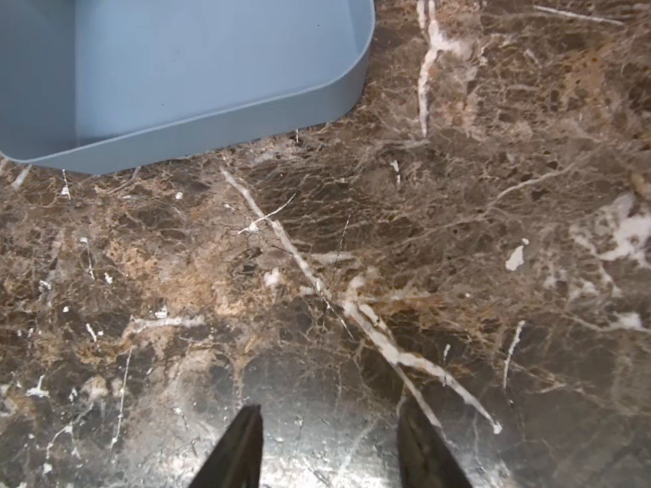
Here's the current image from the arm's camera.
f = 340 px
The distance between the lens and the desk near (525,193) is 15.3 cm.
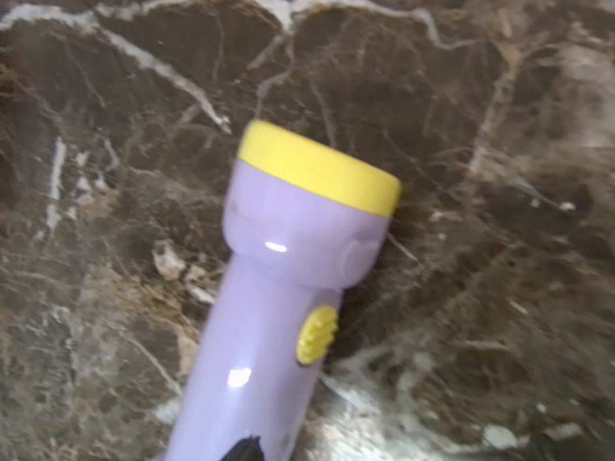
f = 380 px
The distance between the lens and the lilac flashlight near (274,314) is 10.6 cm.
